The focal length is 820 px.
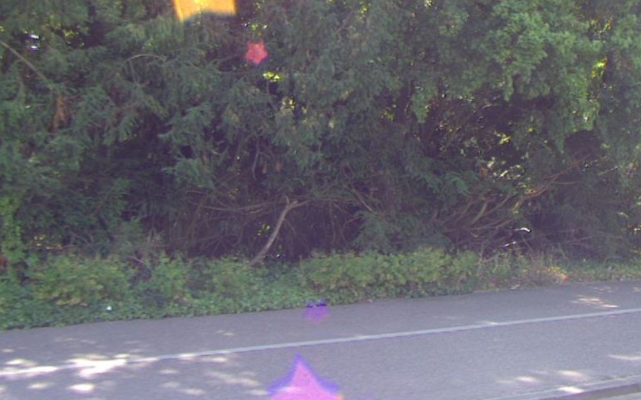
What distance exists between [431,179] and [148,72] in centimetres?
486

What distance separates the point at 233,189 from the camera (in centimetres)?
1366

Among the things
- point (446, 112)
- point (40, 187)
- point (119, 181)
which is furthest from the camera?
point (446, 112)

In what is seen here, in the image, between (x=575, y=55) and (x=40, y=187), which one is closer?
(x=40, y=187)

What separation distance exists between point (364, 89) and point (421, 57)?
4.10 metres

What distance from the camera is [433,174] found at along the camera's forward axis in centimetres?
1351

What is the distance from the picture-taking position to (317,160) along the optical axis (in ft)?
43.7

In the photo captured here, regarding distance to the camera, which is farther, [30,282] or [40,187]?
[40,187]

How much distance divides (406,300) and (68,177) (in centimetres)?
470

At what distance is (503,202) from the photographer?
1543 cm

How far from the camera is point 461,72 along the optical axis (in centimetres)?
1177

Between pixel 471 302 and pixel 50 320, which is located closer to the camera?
pixel 50 320

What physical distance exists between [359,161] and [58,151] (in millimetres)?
5270

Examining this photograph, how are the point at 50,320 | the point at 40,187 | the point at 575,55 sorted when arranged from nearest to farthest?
the point at 50,320 < the point at 40,187 < the point at 575,55

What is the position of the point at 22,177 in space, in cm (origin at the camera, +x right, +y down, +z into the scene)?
(-350, -26, 946)

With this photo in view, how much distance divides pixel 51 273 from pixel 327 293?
11.6 feet

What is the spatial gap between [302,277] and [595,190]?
8180mm

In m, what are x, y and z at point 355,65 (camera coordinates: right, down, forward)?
(0.48, -1.81, 11.44)

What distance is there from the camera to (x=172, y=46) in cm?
1138

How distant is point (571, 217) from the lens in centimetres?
1606

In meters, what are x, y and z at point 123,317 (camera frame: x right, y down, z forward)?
(-2.23, 1.27, 9.19)

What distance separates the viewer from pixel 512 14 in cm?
1122

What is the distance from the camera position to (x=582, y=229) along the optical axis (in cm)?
1621
